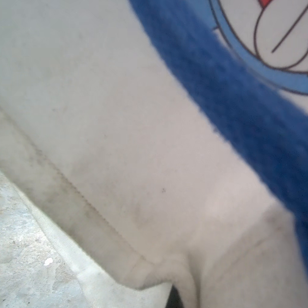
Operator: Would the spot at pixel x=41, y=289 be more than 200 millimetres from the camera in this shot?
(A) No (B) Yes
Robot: B
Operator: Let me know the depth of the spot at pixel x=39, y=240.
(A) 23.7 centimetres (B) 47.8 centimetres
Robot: A
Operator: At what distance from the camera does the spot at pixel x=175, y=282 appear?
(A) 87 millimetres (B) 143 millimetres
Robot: A
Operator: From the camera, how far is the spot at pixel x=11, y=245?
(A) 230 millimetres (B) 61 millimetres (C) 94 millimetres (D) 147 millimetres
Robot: A
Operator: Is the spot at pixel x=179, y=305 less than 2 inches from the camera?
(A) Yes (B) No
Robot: B
